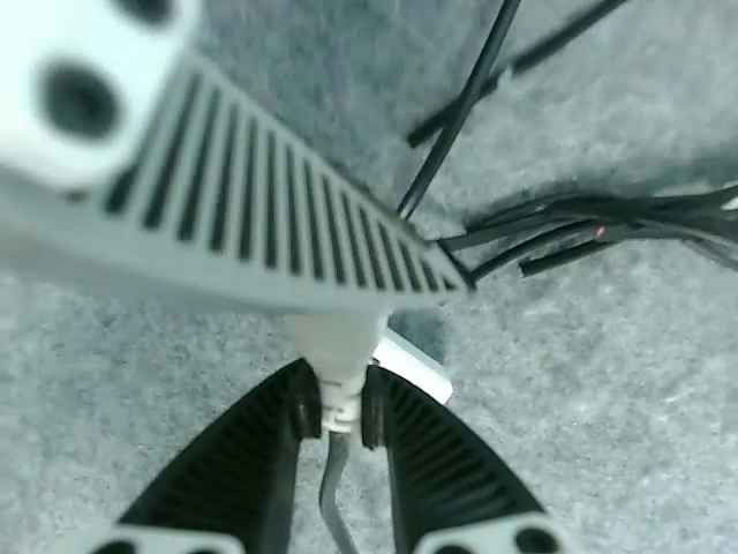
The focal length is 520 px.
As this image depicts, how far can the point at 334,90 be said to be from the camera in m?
0.182

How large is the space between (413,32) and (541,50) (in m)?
0.046

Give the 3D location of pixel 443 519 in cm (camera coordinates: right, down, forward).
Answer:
(1.0, 3.8, 8.3)

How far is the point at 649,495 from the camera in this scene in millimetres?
222

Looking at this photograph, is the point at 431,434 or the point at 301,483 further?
the point at 301,483

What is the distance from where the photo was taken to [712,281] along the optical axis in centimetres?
21.1

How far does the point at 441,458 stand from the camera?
95mm

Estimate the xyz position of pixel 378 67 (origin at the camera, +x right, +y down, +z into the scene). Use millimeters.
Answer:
(-1, -74, 183)

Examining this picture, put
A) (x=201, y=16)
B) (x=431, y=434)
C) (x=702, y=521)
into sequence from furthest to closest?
(x=702, y=521)
(x=201, y=16)
(x=431, y=434)

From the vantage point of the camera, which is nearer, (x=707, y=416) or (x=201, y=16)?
(x=201, y=16)

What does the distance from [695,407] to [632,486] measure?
42mm

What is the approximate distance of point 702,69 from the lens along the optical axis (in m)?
0.197

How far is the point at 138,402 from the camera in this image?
0.191 m

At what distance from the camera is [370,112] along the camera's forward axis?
0.185 metres

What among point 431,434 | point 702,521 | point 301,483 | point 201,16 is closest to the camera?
point 431,434

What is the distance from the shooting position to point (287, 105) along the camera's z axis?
181mm

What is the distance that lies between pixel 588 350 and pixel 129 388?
17.5 centimetres

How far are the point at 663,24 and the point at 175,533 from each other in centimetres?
22.1

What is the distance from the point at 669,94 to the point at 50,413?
0.842 ft

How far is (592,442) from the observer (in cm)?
21.5

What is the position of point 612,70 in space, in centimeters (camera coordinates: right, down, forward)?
(8.5, -7.6, 19.3)

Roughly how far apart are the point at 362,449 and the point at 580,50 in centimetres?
17.1

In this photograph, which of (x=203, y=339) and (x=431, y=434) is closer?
(x=431, y=434)
